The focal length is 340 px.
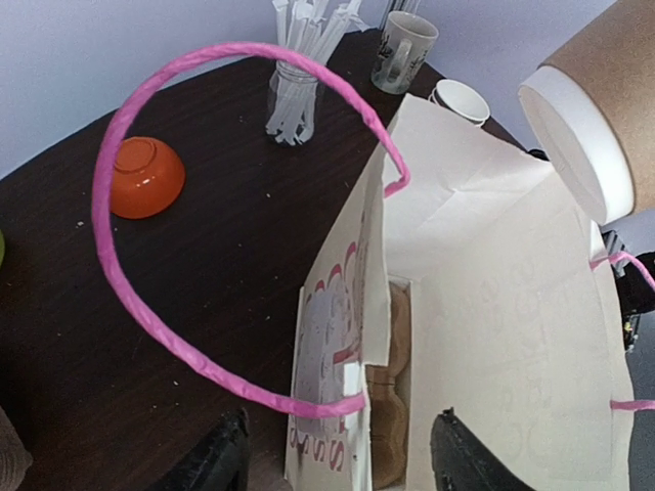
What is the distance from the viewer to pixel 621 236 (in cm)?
59.4

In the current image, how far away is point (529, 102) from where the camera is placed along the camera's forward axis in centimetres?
10.3

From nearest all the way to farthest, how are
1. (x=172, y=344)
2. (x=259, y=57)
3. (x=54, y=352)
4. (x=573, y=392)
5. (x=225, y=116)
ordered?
(x=172, y=344) < (x=573, y=392) < (x=54, y=352) < (x=225, y=116) < (x=259, y=57)

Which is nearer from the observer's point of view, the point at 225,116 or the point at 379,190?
the point at 379,190

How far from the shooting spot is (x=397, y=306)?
34.3 cm

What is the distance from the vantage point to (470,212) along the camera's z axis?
22.1 cm

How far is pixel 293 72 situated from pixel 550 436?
41.7cm

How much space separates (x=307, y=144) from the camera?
48.4 centimetres

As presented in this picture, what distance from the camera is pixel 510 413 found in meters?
0.187

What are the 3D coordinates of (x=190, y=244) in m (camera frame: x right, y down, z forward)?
(-0.171, -0.013, 0.377)

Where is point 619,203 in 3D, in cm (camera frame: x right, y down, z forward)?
(9.2, -1.7, 8.5)

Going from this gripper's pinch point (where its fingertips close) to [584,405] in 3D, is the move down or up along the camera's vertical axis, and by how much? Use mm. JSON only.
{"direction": "down", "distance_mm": 26}

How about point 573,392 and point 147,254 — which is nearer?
point 573,392

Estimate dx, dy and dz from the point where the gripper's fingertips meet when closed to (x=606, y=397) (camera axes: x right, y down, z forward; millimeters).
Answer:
(133, 18, 32)

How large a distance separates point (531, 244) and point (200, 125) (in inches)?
18.13

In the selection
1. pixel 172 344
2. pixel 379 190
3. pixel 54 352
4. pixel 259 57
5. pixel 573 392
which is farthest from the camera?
pixel 259 57

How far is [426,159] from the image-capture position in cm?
17.2

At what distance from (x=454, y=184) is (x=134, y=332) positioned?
337 mm

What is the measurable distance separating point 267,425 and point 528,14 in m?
0.813

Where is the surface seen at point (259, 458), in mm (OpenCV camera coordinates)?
(-77, 201, 295)

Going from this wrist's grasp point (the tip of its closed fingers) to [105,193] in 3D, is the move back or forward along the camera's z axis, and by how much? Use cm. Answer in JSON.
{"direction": "back", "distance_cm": 3.4}

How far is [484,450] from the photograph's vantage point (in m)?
0.068

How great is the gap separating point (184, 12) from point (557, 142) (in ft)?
1.803

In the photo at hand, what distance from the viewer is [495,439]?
0.192m

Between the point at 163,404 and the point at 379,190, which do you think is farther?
the point at 163,404

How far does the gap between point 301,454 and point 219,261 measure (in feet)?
0.770

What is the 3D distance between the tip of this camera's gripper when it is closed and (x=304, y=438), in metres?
0.154
